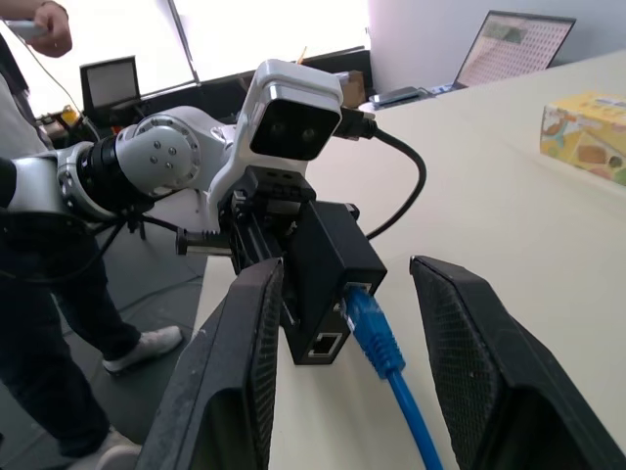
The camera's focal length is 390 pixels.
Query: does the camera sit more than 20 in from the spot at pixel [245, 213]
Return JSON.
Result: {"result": false}
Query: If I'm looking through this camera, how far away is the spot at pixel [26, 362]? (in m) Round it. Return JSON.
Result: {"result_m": 0.82}
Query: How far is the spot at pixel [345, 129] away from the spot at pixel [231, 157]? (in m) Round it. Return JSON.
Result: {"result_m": 0.07}
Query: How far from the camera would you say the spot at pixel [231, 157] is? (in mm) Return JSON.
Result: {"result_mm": 219}
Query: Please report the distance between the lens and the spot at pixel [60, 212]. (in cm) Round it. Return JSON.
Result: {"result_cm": 30}
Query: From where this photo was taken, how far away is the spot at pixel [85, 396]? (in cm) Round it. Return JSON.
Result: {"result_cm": 96}
